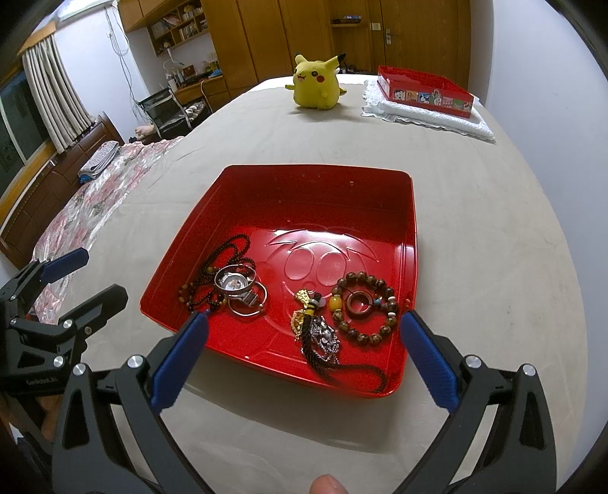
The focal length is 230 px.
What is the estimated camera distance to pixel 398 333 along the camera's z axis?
197 millimetres

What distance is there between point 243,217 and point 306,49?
76.11 inches

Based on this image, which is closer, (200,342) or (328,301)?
(200,342)

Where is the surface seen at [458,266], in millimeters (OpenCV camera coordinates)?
(183, 21, 233)

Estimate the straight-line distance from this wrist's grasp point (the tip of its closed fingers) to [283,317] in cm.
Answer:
11.5

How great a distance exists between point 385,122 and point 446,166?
0.645 feet

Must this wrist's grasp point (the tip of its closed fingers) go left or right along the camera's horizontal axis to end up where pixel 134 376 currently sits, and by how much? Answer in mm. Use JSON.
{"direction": "left", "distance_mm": 59}

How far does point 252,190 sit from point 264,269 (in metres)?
0.125

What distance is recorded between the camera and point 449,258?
242 mm

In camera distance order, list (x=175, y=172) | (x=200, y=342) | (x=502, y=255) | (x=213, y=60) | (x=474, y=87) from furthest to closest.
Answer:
(x=213, y=60) → (x=474, y=87) → (x=175, y=172) → (x=502, y=255) → (x=200, y=342)

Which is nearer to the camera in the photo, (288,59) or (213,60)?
(288,59)

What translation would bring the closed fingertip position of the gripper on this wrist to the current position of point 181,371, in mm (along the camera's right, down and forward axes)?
(-51, 13, -55)

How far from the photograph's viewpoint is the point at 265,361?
8.27 inches

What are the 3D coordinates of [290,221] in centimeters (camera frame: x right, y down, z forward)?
(-2.0, -3.6, 31.2)

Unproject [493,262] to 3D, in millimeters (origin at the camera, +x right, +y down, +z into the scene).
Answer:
(242, 17, 227)

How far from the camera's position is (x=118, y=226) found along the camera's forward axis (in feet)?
1.295

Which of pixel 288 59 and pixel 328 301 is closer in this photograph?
pixel 328 301

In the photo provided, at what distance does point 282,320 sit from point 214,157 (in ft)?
1.332

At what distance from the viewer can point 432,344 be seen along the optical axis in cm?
7.7

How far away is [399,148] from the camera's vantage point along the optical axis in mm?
387

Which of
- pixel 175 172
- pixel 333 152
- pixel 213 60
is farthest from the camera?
pixel 213 60

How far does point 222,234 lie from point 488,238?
375mm

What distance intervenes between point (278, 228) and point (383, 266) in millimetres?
144

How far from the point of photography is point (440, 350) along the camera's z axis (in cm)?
7.2

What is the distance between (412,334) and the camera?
9.4 centimetres

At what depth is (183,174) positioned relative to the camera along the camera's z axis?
1.478ft

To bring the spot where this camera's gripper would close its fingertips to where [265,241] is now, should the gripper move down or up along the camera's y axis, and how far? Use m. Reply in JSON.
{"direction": "up", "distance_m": 0.046}
